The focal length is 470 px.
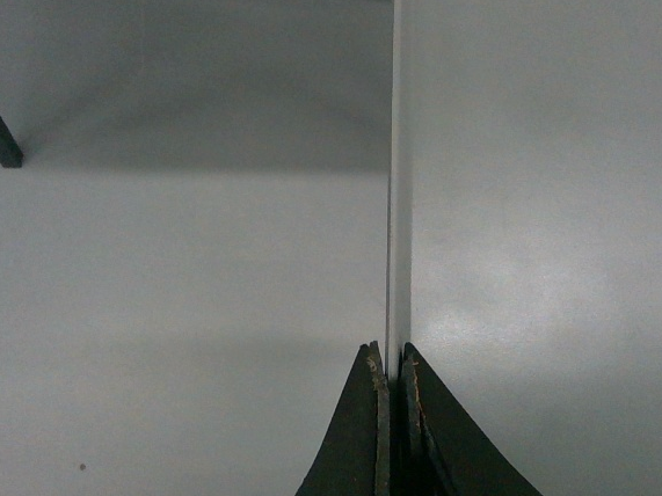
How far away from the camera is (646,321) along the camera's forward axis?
0.384 feet

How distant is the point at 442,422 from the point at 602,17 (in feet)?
0.453

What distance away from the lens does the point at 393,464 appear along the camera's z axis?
3.40 inches

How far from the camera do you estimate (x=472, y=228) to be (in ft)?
0.373

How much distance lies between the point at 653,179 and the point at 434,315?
0.229 feet

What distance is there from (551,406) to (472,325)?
0.087 feet

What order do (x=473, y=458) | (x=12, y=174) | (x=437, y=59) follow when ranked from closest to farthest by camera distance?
(x=473, y=458) → (x=437, y=59) → (x=12, y=174)

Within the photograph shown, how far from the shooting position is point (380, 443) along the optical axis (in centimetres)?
7.3

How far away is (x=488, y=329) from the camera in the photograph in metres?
0.106

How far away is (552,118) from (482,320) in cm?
6.2

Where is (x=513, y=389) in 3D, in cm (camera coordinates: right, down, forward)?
(4.2, 3.3, 10.8)

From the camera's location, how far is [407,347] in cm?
9.2

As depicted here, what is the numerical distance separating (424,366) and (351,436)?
2.2cm

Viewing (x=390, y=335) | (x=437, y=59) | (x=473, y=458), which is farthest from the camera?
(x=437, y=59)

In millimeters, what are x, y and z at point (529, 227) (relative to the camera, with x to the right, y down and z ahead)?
(48, -5, 114)

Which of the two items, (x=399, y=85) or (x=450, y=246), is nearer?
(x=450, y=246)

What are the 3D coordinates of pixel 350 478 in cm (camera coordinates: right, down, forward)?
(0.3, 3.2, 6.5)

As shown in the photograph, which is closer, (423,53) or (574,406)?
(574,406)

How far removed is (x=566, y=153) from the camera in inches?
4.81

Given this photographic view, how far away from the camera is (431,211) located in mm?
122

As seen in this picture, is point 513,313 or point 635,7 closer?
point 513,313

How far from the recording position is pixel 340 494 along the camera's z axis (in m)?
0.062
